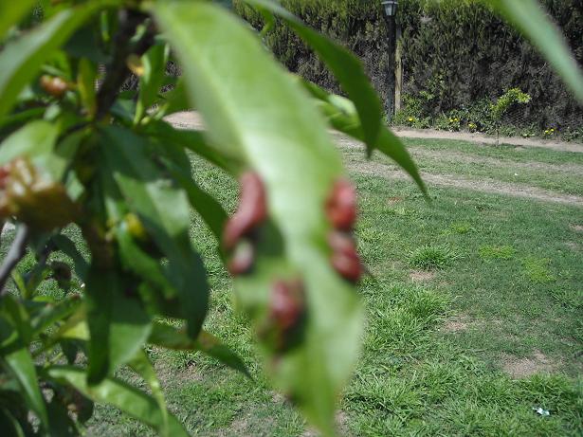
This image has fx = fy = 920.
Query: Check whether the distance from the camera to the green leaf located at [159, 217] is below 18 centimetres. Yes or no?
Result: no
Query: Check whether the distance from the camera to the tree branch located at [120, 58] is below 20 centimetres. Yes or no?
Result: no
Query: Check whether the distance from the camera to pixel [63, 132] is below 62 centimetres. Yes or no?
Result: yes
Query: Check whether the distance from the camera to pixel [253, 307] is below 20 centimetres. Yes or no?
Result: no
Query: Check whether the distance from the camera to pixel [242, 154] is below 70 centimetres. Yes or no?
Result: yes
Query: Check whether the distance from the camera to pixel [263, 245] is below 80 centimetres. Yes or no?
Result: yes
